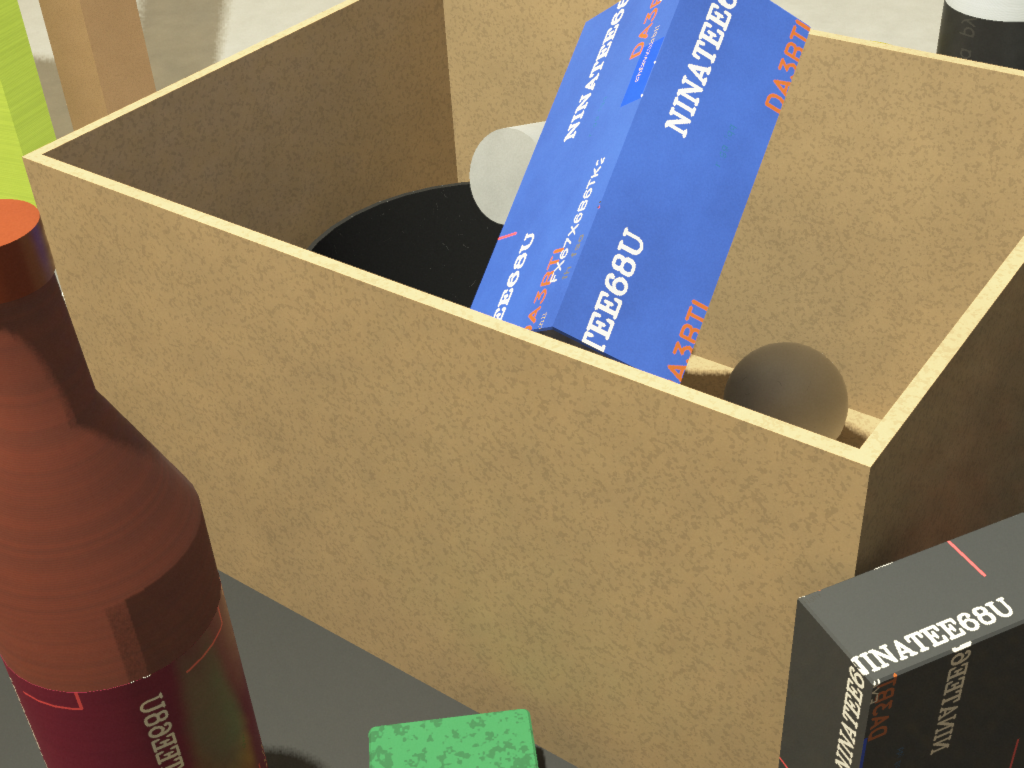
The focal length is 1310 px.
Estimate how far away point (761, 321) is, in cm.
76.3
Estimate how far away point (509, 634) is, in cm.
54.8
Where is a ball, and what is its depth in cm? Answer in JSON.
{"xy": [791, 387], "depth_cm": 67.9}
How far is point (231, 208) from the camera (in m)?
0.692
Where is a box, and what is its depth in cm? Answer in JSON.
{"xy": [643, 177], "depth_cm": 50.7}
